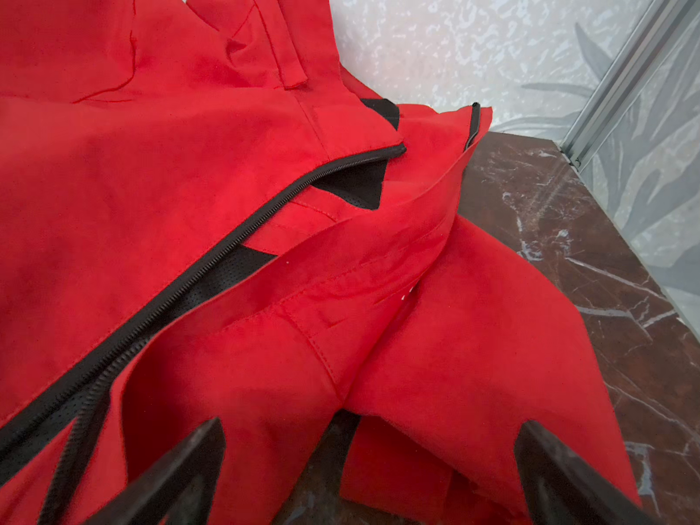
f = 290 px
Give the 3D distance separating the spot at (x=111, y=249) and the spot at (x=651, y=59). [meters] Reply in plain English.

Taking depth into account, the spot at (x=111, y=249) and the spot at (x=651, y=59) are 0.540 m apart.

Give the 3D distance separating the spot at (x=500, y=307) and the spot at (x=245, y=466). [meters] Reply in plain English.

Taking depth into account, the spot at (x=500, y=307) and the spot at (x=245, y=466) are 0.130 m apart.

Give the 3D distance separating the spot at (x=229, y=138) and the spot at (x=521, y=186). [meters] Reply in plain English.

Taking depth into account, the spot at (x=229, y=138) and the spot at (x=521, y=186) are 0.289 m apart.

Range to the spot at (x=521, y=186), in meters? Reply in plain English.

The distance between the lens and the spot at (x=521, y=186) is 0.311 m.

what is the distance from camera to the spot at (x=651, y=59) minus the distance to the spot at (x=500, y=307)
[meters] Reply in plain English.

Along the optical axis, the spot at (x=651, y=59) is offset behind the spot at (x=500, y=307) by 0.177 m.

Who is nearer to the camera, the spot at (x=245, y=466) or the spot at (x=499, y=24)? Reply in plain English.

Measured from the camera, the closer of the spot at (x=245, y=466) and the spot at (x=499, y=24) is the spot at (x=245, y=466).

